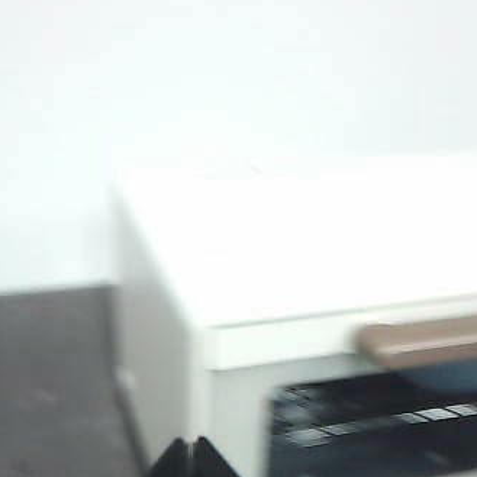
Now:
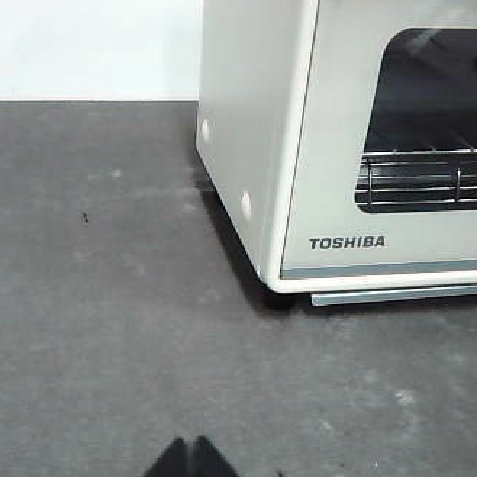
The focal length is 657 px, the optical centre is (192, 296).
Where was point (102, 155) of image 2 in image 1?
[32, 372]
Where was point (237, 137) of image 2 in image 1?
[153, 417]
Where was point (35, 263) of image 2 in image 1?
out of view
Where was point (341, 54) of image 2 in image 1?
[231, 413]
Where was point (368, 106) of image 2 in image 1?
[259, 440]
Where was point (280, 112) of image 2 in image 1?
hidden
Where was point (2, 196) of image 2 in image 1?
out of view
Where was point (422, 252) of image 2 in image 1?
out of view
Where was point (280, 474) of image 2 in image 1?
out of view
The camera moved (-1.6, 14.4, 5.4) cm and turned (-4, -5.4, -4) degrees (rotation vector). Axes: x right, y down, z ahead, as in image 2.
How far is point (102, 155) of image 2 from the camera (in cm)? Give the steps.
Same point in image 1: (32, 372)
Lens distortion: small
With the camera's turn undone = (32, 372) rotated by (4, 5.4, 4) degrees = (94, 316)
Parallax in y = 316 - 155 = 161 px
Pixels from centre = 316 - 296 = 20 px
Depth = (focal length * move down - pixels from centre * move ahead) / parallax = (657 * 14.4 - 20 * 5.4) / 161 = (9460.8 - 108) / 161 = 9352.8 / 161 = 58.1 cm
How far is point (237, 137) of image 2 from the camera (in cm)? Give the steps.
Same point in image 1: (153, 417)
Lens distortion: small
With the camera's turn undone = (153, 417) rotated by (4, 5.4, 4) degrees = (208, 369)
Parallax in y = 369 - 137 = 232 px
Pixels from centre = 369 - 296 = 73 px
Depth = (focal length * move down - pixels from centre * move ahead) / parallax = (657 * 14.4 - 73 * 5.4) / 232 = (9460.8 - 394.2) / 232 = 9066.6 / 232 = 39.1 cm
